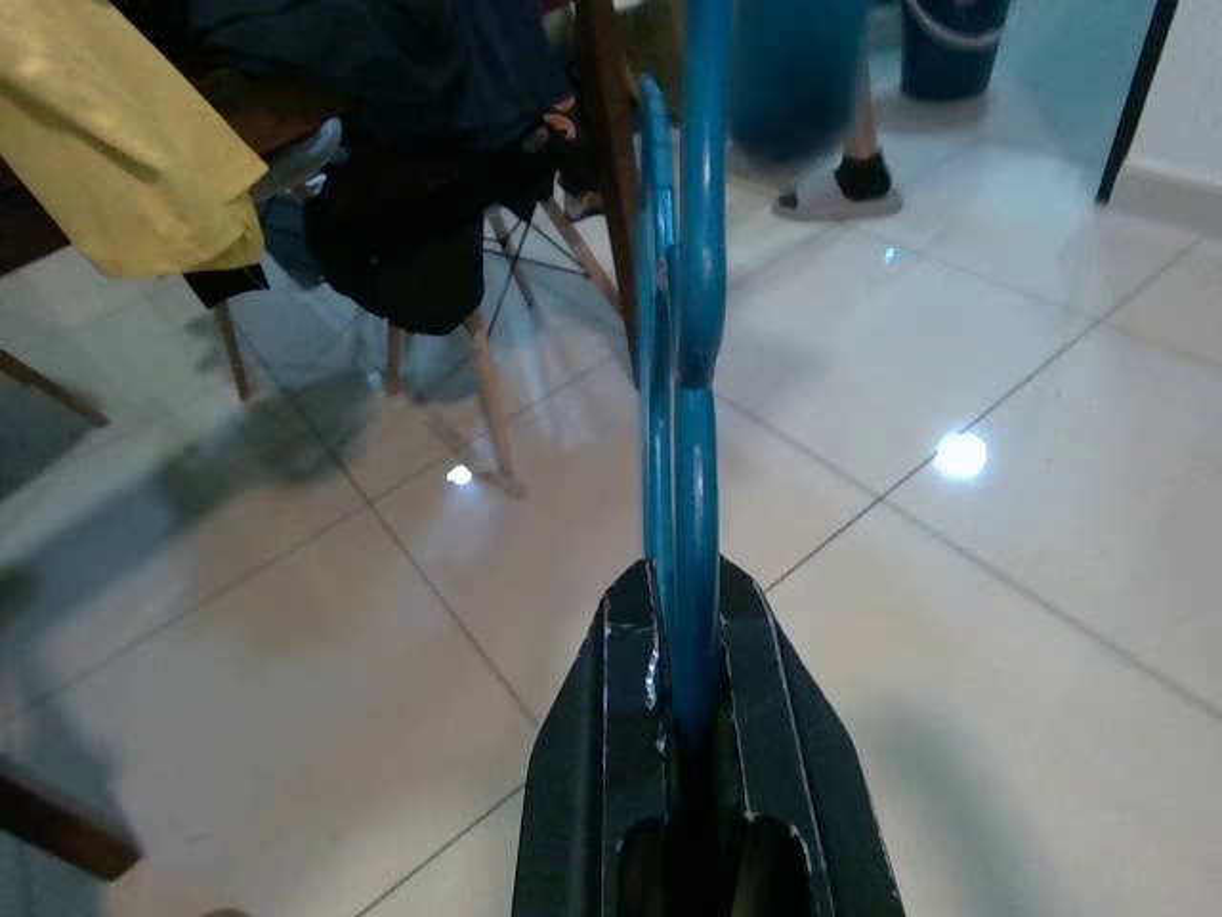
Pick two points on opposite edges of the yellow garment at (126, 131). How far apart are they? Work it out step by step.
Real size ~ 12.3 cm
Endpoints: (46, 207), (182, 79)
Apparent size = sqrt((182 - 46)**2 + (207 - 79)**2) = 187 px
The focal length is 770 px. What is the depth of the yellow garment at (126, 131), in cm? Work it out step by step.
Depth = focal length * real size / apparent size = 770 * 12.3 / 187 = 50.6 cm
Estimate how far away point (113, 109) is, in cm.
49.0
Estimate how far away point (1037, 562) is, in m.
0.90
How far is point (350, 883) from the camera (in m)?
0.76
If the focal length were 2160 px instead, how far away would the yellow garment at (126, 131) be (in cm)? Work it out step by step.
Depth = focal length * real size / apparent size = 2160 * 12.3 / 187 = 142.1 cm
